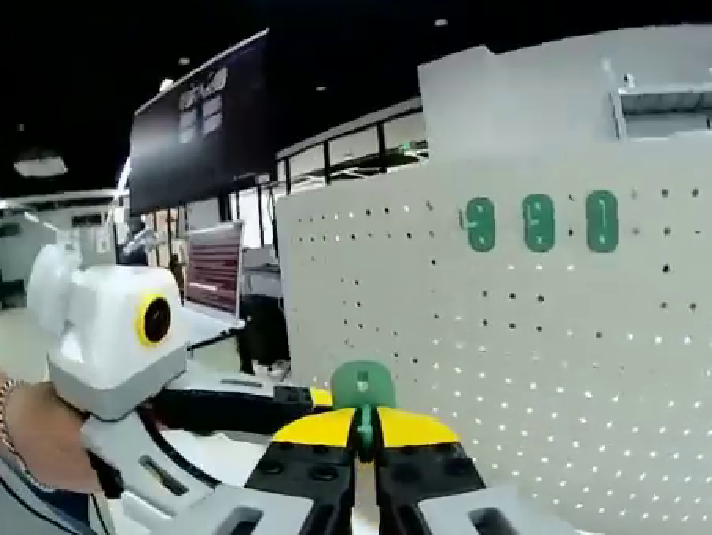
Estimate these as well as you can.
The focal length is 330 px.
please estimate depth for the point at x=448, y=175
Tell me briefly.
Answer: It's 27.8 cm away.
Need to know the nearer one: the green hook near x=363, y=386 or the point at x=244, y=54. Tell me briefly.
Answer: The green hook near x=363, y=386 is nearer.
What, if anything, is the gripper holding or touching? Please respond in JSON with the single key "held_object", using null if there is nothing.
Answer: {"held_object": "green hook-like piece"}
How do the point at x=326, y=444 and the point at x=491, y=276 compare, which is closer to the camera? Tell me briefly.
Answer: The point at x=326, y=444 is closer.
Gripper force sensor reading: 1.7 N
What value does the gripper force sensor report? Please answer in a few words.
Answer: 1.7 N
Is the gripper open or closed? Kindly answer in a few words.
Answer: Closed on an object
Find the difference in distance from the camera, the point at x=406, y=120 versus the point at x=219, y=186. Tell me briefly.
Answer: It's 291.1 cm deeper.
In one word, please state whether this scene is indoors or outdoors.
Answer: Indoors
